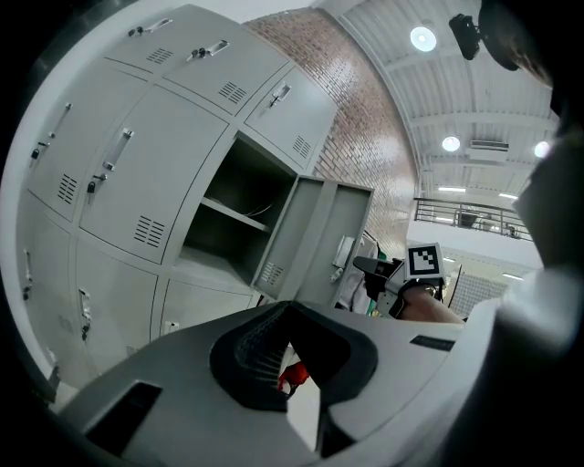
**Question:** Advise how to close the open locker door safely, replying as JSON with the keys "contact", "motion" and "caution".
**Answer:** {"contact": "the handle or the outer edge of the door", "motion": "swing it slowly on its hinges towards the locker opening", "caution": "keep fingers and the gripper clear of the hinge side and the frame"}

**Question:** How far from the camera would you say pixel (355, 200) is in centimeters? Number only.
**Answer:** 34.4

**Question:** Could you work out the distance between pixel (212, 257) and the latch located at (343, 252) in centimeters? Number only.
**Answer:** 52.4

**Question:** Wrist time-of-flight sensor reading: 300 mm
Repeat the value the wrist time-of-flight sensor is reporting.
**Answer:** The wrist time-of-flight sensor reads 300 mm.

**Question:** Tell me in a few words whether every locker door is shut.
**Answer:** No, one is open.

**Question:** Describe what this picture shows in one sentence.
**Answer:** A wide-angle view past a gripper's dark jaws shows a bank of grey metal lockers, one of them open, beside a brick wall in a high-ceilinged room, with a person's hand near a device bearing a black-and-white square marker.

